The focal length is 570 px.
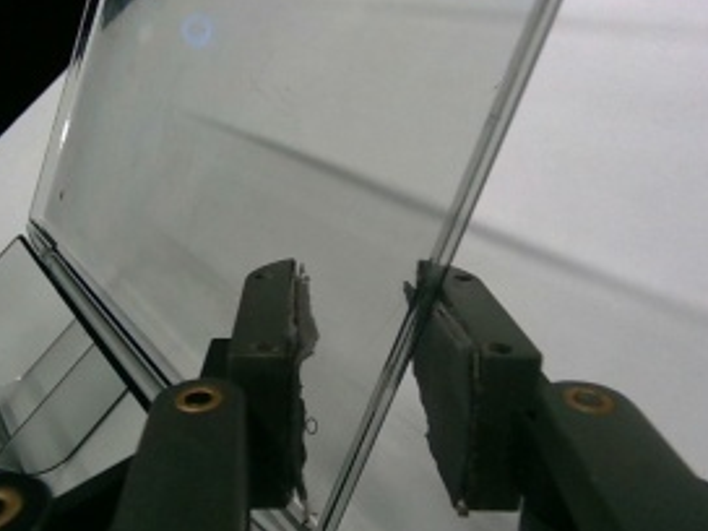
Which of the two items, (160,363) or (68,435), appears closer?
(160,363)

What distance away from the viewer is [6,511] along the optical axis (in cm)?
5.3

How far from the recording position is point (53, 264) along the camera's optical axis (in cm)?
18.8

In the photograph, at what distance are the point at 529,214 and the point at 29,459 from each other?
0.19m

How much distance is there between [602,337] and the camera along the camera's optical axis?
0.468 ft

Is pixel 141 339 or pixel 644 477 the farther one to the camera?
pixel 141 339

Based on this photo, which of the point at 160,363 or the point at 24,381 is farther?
the point at 24,381

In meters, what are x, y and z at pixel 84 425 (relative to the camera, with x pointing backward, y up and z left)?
(-0.200, -0.059, 0.100)

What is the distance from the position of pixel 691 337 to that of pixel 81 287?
169 mm

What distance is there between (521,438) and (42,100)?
0.45m

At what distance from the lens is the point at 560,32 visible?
208 millimetres

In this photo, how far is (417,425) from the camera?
150mm

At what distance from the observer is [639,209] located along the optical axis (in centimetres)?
15.8

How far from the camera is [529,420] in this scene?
0.07 m

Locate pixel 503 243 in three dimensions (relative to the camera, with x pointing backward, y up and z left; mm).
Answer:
(-170, 6, -43)

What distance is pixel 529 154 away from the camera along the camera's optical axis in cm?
18.4
